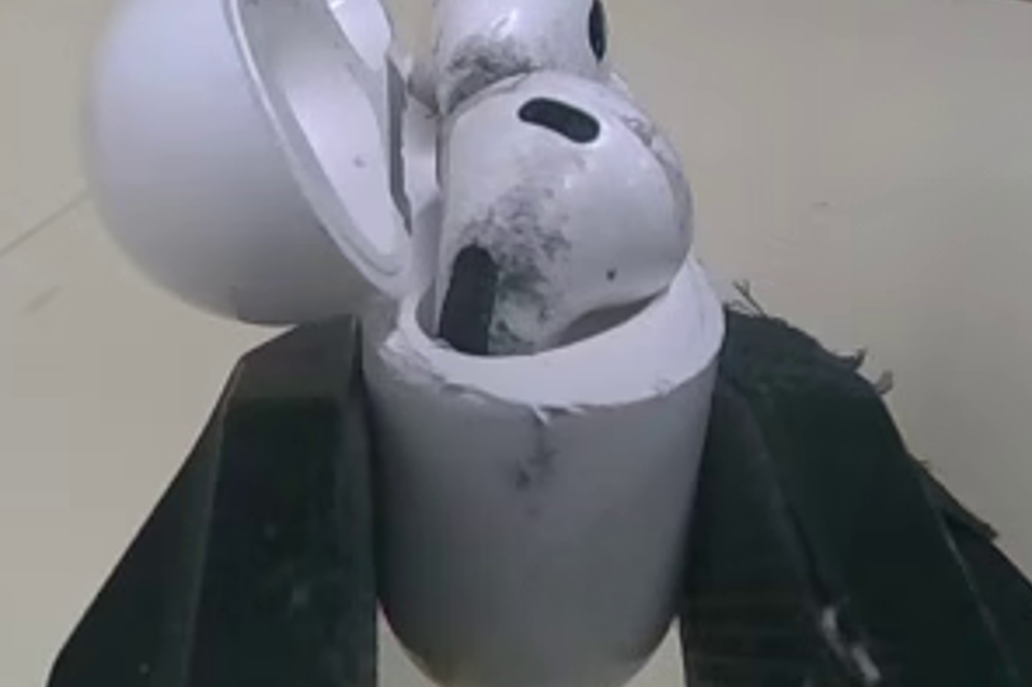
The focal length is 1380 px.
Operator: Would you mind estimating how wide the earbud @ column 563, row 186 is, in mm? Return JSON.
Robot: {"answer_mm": 14}
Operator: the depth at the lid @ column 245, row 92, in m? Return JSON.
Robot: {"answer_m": 0.076}
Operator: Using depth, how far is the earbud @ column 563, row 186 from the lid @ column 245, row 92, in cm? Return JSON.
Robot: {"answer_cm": 1.8}
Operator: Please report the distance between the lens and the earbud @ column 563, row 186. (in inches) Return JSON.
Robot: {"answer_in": 2.9}
